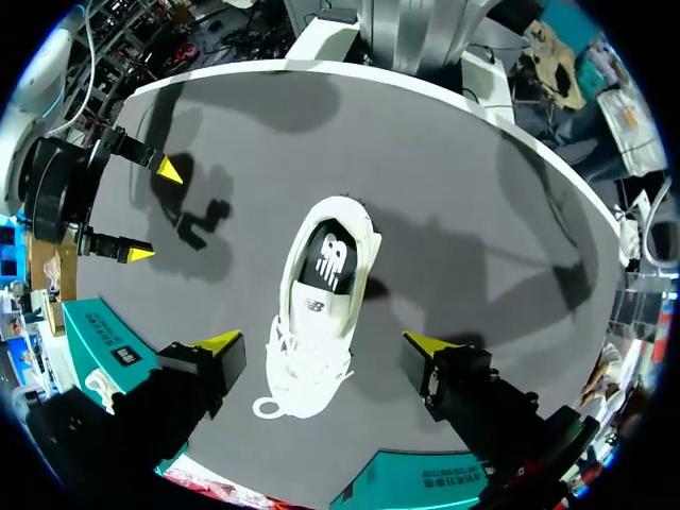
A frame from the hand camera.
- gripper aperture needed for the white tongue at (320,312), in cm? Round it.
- 5 cm
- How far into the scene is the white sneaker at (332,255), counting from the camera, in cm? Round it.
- 25 cm
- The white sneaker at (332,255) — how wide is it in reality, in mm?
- 75 mm
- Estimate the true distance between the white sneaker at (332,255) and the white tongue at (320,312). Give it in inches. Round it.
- 3 in
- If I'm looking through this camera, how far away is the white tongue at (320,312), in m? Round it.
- 0.20 m
